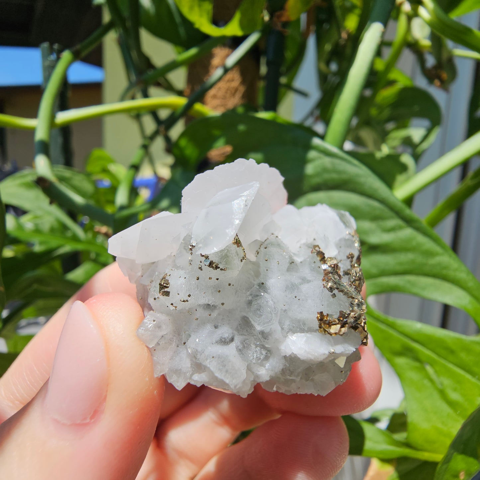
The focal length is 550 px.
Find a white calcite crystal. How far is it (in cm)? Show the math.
Pixel: (246, 285)
Opposite edges: (129, 228), (364, 343)
Apparent span = sqrt((364 - 129)**2 + (343 - 228)**2) = 262 px
True span ~ 4.0 cm
Depth = focal length * true span / apparent span = 550 * 4.0 / 262 = 8.4 cm
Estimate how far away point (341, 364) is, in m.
0.09
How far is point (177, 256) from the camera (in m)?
0.08
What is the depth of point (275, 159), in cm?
11.2
